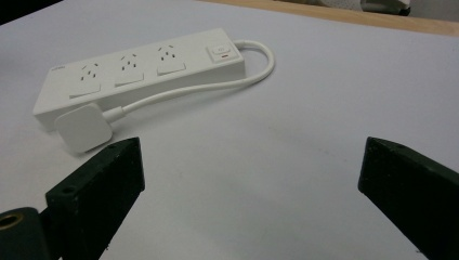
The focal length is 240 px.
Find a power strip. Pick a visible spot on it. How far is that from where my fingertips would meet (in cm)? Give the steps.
Where the fingertips would meet: pixel (247, 143), depth ≈ 11.2 cm
Power strip: pixel (110, 79), depth ≈ 24.5 cm
Forward = object depth - fingertip depth = 24.5 - 11.2 = 13.3 cm
Right of the fingertips ≈ -13.2 cm
Down from the fingertips ≈ -5.9 cm
Total distance = sqrt(forward^2 + right^2 + down^2) = sqrt(13.3^2 + (-13.2)^2 + (-5.9)^2) = 19.6 cm
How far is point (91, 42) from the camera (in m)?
0.364
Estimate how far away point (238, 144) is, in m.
0.202
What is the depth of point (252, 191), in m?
0.172
